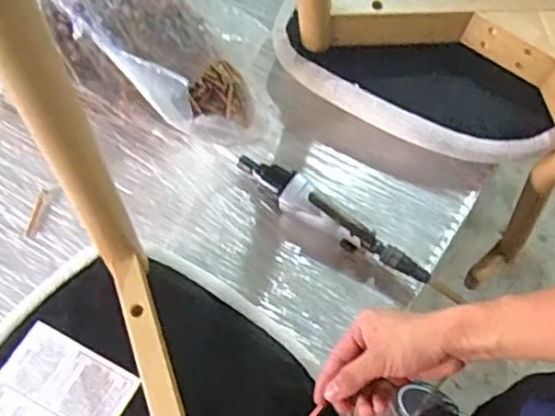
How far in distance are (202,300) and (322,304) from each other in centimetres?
14.4

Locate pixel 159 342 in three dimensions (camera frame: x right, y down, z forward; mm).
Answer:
(-113, 131, 604)

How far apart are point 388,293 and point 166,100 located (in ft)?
1.128

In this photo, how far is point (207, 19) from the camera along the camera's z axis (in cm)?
80.2

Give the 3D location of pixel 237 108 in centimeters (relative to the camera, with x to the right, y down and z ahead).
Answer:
(-5.2, -13.2, 85.8)

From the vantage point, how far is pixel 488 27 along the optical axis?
76.4cm

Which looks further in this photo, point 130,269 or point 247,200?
point 247,200

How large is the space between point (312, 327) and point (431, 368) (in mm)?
212

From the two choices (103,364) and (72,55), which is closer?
(103,364)

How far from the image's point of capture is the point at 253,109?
2.773 feet

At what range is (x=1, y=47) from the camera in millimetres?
392

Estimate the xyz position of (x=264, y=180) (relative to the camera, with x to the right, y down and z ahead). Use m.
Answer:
(-0.015, -0.033, 0.777)

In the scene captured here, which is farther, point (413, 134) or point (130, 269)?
point (413, 134)

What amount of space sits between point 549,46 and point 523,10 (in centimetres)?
6.0

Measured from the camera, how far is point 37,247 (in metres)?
0.784

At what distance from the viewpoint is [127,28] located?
2.601 ft

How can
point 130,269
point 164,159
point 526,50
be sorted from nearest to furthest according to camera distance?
point 130,269
point 526,50
point 164,159

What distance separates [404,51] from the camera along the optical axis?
80.5 centimetres

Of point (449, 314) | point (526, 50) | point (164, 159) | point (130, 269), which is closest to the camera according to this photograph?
point (449, 314)

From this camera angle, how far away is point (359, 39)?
0.803m

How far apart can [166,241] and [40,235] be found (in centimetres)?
15.3

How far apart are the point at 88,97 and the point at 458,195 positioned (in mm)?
480

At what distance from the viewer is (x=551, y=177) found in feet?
2.532
